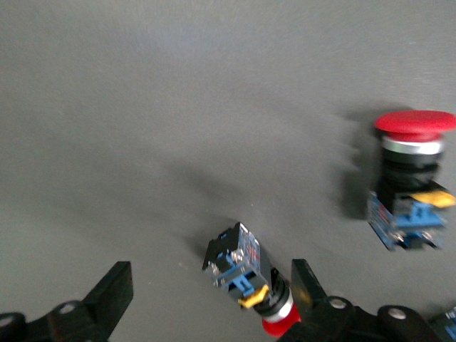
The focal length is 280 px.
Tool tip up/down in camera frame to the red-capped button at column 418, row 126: up
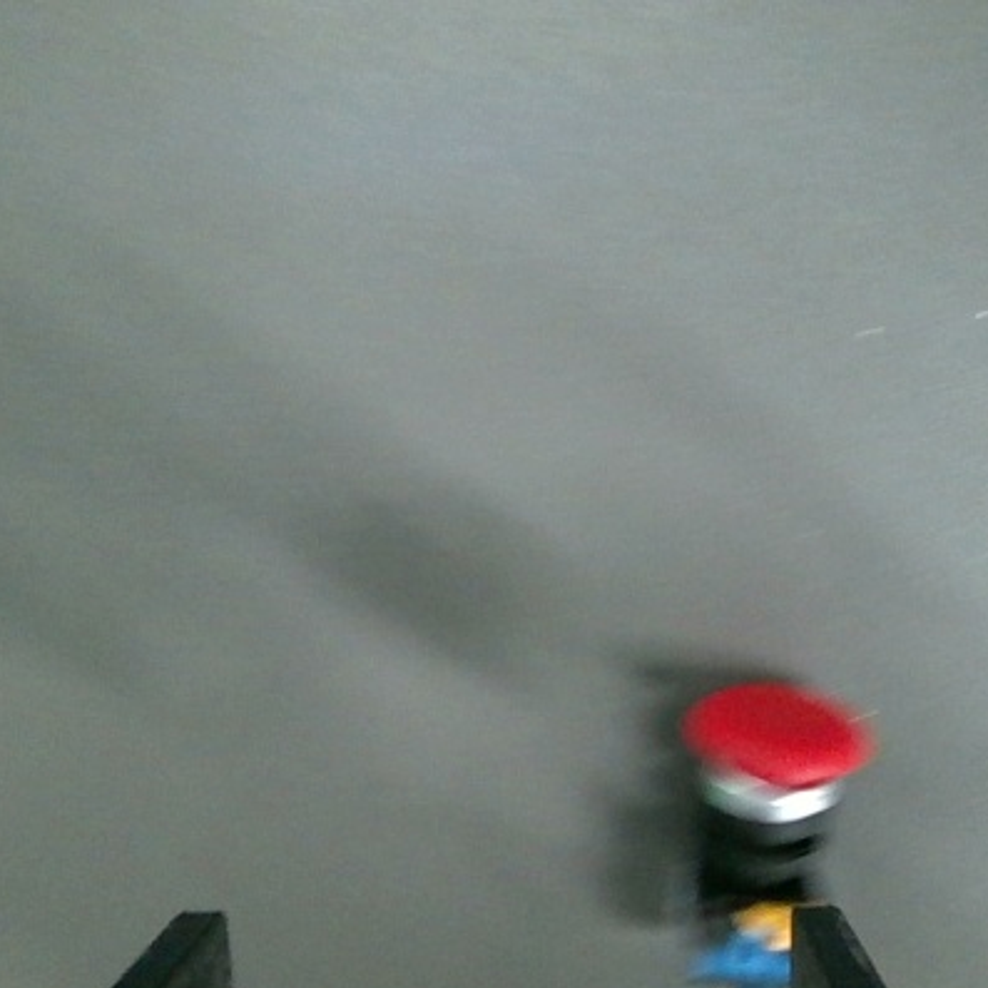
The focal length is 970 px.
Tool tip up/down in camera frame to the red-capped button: up
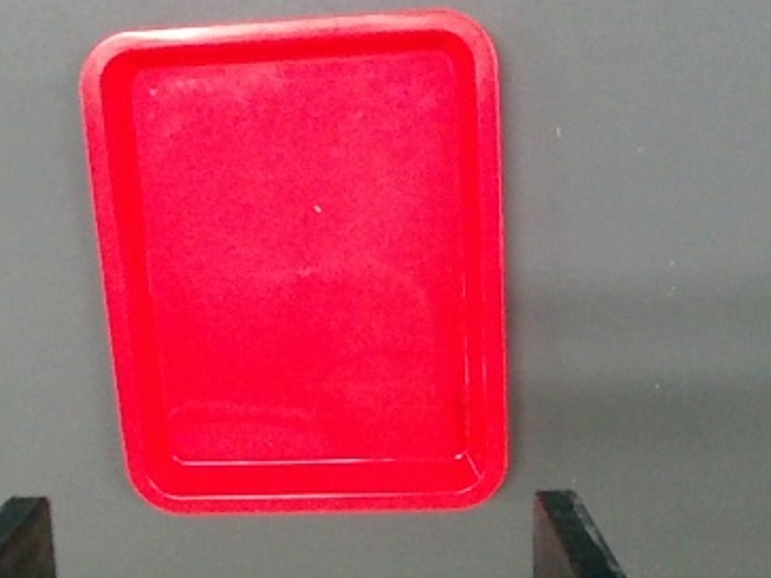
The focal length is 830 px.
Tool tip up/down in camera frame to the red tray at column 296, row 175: up
